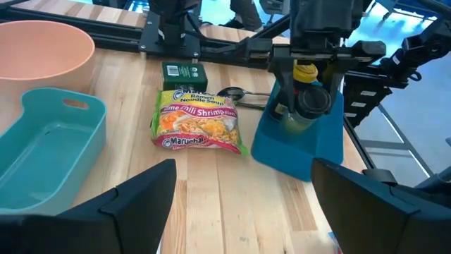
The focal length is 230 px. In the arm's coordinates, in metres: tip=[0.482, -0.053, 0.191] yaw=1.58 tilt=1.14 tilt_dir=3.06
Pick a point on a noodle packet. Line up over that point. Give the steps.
Noodle packet: pixel (197, 127)
Going straight down, the gripper lands: below the picture
Gap right in the picture ≈ -0.025 m
Gap up in the picture ≈ 0.173 m
Picture right, in the arm's axes = (cos(yaw), sin(yaw)) = (cos(1.58), sin(1.58)) = (-0.009, 1.000)
Picture up, in the arm's axes = (-sin(yaw), cos(yaw)) = (-1.000, -0.009)
Move = gap right · picture right + gap up · picture up = -0.025 · (-0.009, 1.000) + 0.173 · (-1.000, -0.009) = (-0.173, -0.027) m
New position = tip + move = (0.482, -0.053) + (-0.173, -0.027) = (0.309, -0.080) m
Distance to move = √((-0.173)² + (-0.027)²) = 0.175 m
Lined up already (within 0.02 m)? 0.175 ≥ 0.02, so no
